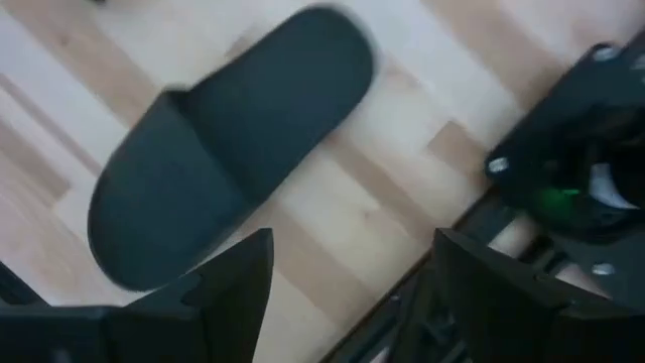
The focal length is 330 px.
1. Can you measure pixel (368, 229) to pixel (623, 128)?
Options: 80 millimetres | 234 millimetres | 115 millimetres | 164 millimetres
164 millimetres
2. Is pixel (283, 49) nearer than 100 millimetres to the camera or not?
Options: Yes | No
No
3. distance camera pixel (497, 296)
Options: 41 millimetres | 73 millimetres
73 millimetres
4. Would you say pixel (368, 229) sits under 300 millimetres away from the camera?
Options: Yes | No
Yes
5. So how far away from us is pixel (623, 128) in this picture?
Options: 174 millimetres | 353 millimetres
174 millimetres
